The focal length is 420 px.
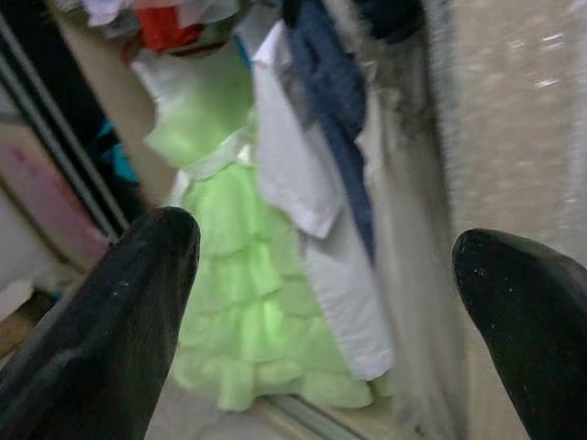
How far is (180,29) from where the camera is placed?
0.492 m

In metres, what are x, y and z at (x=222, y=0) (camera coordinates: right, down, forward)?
(-0.077, -0.237, 0.444)

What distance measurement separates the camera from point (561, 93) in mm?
152

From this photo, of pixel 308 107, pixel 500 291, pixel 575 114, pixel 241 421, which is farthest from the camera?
pixel 241 421

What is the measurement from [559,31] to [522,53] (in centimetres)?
1.5

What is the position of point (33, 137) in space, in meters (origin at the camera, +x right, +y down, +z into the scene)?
(-0.556, -0.177, 0.892)

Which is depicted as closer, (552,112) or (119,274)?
(119,274)

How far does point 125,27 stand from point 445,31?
1.699 ft

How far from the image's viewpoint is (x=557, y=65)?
0.148m

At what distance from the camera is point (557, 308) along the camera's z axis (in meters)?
0.066

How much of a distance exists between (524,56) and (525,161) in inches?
1.82

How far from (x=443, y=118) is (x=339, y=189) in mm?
266

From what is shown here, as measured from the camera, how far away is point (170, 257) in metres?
0.079

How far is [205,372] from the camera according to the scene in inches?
29.70

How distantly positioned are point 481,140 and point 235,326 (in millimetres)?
589

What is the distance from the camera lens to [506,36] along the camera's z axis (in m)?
0.156

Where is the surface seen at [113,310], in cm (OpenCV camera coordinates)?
(-2.7, 1.3, 6.2)

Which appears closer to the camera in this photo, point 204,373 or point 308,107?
point 308,107

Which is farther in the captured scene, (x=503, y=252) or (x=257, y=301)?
(x=257, y=301)

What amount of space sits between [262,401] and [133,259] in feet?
2.789

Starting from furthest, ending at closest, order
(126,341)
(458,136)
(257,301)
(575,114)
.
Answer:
(257,301) > (458,136) > (575,114) > (126,341)

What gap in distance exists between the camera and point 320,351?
2.287ft

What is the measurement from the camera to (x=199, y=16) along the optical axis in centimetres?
46.4
